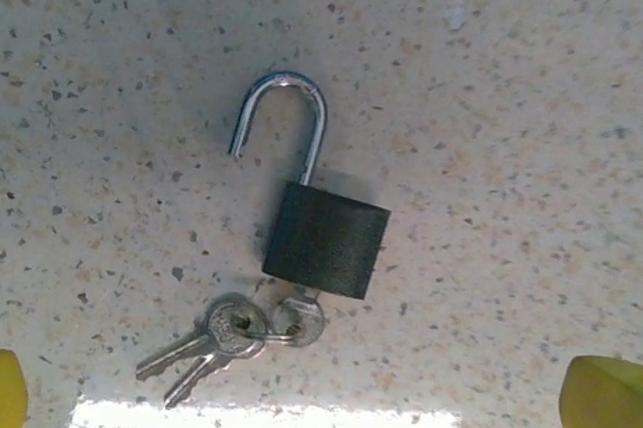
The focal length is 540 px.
[request] Suppose the silver keys near <218, 342> gets flicked horizontally so it leaves the picture as soon as possible. Does it go left or right?
[reply] left
[request] Horizontally in the camera view, the space between the silver keys near <218, 342> and the dark rectangular metal padlock near <327, 239> lies on which side of the silver keys near <218, 342>, right or left?
[reply] right
[request] Which side of the photo, top or bottom, should a crop start from so that the dark rectangular metal padlock near <327, 239> disappears before the silver keys near <218, 342>?
[reply] top
